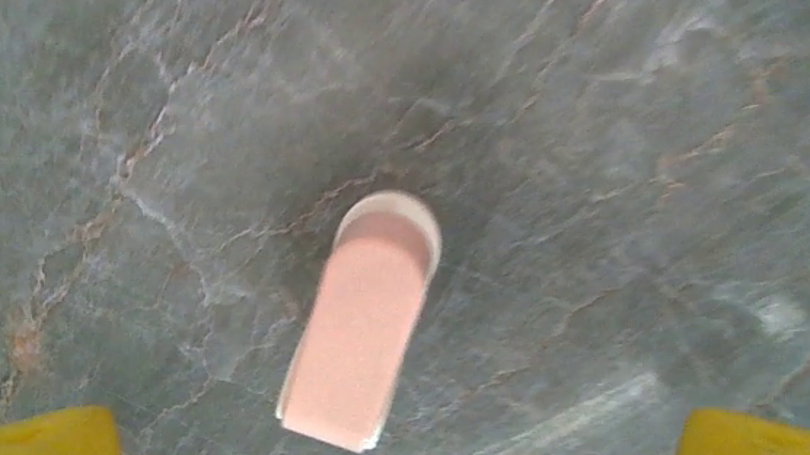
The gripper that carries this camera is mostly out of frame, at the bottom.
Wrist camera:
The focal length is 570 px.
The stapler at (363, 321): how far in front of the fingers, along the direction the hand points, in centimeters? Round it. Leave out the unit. 3
